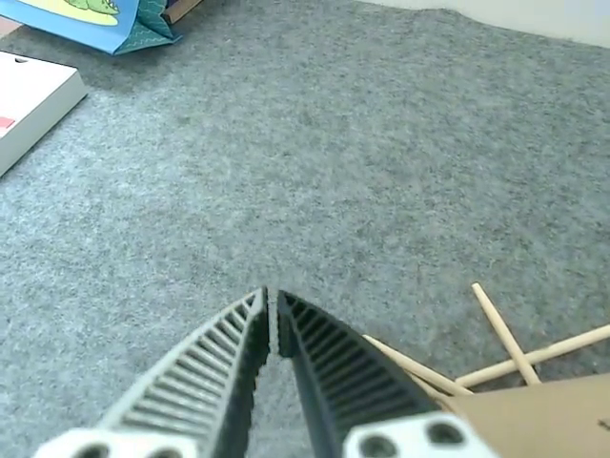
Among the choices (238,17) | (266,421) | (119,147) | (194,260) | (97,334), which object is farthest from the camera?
(238,17)

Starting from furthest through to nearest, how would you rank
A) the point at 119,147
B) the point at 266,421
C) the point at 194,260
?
the point at 119,147 → the point at 194,260 → the point at 266,421

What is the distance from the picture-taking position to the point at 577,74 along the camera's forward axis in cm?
34.8

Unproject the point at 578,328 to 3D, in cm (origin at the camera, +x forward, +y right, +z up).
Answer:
(22.2, 14.1, -5.1)

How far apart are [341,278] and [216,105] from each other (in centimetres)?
18.0

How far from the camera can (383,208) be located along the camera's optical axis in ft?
0.889

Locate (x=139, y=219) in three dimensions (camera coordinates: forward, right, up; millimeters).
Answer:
(270, -103, 6)

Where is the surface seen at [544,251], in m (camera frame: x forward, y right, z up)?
(0.250, 0.140, -0.013)

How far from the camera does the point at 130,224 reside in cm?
26.9

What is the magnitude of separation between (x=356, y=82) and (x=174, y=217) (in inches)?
7.23

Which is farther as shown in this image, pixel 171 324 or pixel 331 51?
pixel 331 51

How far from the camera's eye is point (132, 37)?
353mm

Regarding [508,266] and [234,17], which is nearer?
[508,266]

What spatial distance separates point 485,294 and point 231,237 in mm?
148

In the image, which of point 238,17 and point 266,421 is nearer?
point 266,421

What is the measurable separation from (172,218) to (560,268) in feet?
0.757

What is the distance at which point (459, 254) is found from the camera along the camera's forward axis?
0.250m

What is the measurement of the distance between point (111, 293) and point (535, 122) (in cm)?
30.8

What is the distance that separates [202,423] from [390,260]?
0.596 feet

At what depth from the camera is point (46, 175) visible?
0.973ft

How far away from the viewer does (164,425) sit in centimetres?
8.1

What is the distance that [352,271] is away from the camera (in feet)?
0.803

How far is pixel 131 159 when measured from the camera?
303mm
